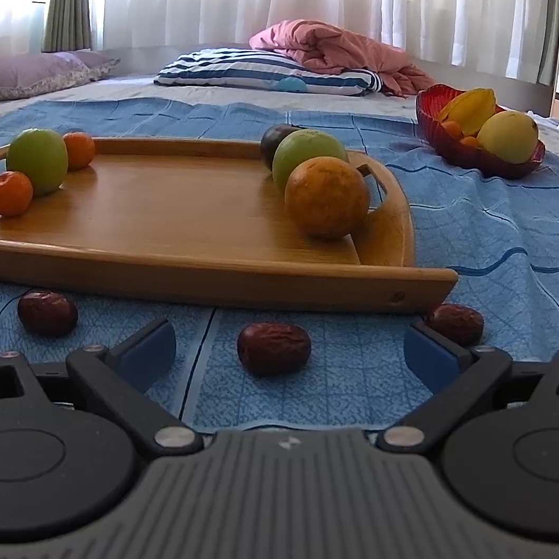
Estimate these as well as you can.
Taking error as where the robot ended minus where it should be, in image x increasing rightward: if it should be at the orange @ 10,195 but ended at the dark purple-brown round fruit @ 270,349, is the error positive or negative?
positive
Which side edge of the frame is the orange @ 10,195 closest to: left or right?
left
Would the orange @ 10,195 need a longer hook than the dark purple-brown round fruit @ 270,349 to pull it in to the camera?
yes
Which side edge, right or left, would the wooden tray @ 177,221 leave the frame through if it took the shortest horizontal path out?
left
